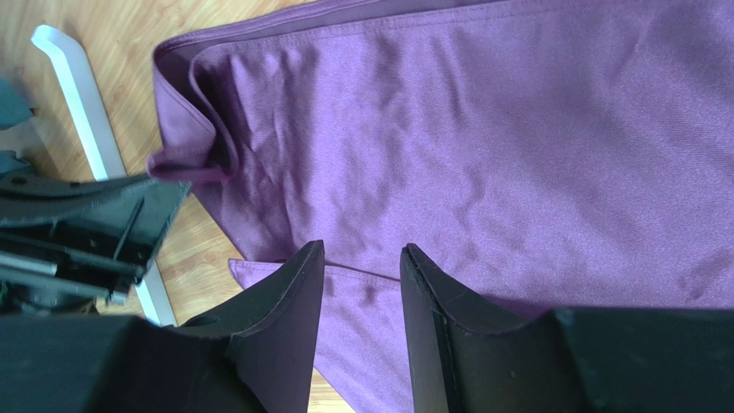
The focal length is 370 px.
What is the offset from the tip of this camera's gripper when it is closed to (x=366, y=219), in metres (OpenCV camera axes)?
(0.003, -0.008, 0.090)

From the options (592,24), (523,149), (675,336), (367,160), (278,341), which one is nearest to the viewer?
(675,336)

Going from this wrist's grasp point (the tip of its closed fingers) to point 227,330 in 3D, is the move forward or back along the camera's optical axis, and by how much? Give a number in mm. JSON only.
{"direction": "back", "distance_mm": 86}

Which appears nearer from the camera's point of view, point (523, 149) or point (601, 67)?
point (601, 67)

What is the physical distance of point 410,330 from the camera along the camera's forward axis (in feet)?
0.36

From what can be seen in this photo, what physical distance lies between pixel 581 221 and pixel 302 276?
137 millimetres

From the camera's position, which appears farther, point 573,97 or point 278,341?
point 573,97

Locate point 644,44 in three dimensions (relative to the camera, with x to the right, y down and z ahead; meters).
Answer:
(0.106, -0.061, 0.138)

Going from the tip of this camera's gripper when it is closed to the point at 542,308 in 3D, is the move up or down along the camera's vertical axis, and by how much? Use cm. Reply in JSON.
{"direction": "down", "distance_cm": 3.8}

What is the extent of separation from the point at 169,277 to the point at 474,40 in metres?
0.41

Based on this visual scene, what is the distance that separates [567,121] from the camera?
160 millimetres

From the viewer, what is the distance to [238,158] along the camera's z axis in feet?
0.94

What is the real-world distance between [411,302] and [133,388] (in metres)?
0.08

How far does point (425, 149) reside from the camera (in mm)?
200

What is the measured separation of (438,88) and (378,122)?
40 millimetres

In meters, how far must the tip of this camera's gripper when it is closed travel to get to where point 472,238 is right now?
0.08

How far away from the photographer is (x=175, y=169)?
0.25 m

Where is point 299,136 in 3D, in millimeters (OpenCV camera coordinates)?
(-42, -46, 246)

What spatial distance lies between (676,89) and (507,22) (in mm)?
70

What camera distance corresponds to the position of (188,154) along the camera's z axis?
252 mm

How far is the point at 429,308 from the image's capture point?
80 millimetres

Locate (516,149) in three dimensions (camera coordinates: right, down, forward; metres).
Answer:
(0.073, -0.026, 0.175)

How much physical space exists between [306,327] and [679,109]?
0.16 metres

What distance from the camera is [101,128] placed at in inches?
14.70

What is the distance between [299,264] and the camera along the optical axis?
0.11 m

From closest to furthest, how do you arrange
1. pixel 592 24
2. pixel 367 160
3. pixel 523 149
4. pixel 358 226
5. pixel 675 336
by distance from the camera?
1. pixel 675 336
2. pixel 592 24
3. pixel 523 149
4. pixel 367 160
5. pixel 358 226

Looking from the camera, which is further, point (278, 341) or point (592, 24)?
point (592, 24)
